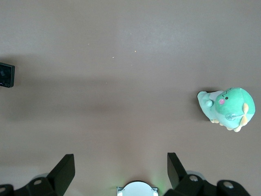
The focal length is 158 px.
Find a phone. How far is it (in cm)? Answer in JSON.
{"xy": [7, 75], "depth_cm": 57.2}
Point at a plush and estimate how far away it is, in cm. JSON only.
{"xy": [227, 108], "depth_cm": 45.5}
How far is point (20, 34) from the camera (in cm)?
54.8
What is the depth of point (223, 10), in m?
0.531
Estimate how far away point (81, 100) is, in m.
0.611
